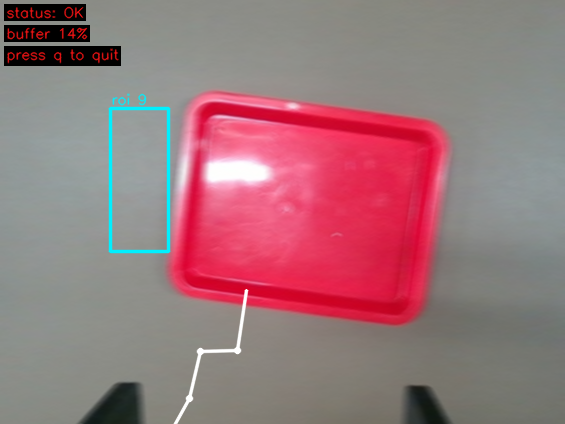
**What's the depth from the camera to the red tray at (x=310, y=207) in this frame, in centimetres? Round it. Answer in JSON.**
{"answer_cm": 60}

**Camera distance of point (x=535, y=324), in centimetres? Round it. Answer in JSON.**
{"answer_cm": 59}

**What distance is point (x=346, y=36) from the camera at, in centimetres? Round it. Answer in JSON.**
{"answer_cm": 60}

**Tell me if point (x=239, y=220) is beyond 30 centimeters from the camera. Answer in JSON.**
{"answer": true}

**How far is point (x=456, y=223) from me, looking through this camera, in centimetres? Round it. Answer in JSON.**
{"answer_cm": 59}

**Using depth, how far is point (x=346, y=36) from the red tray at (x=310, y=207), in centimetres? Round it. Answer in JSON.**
{"answer_cm": 23}

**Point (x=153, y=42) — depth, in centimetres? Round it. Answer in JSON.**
{"answer_cm": 61}

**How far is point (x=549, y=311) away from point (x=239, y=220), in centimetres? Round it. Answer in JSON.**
{"answer_cm": 44}

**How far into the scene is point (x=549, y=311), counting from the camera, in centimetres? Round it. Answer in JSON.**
{"answer_cm": 59}

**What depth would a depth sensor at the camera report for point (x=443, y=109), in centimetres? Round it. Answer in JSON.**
{"answer_cm": 59}

